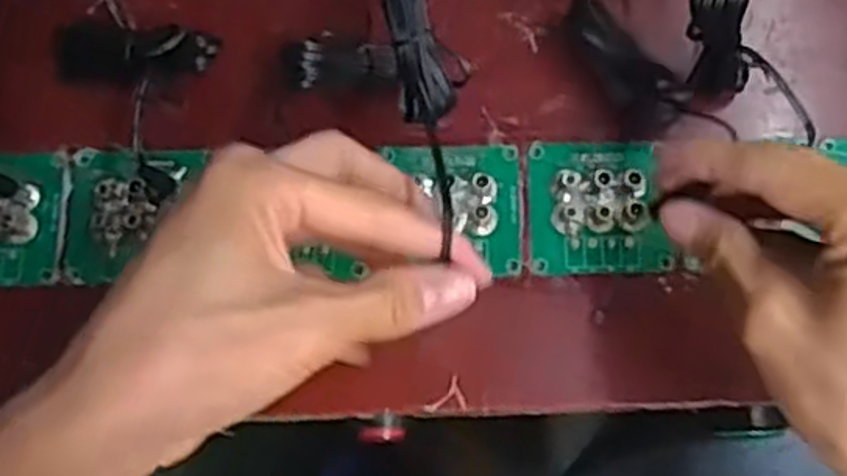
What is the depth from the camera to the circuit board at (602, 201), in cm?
45.5
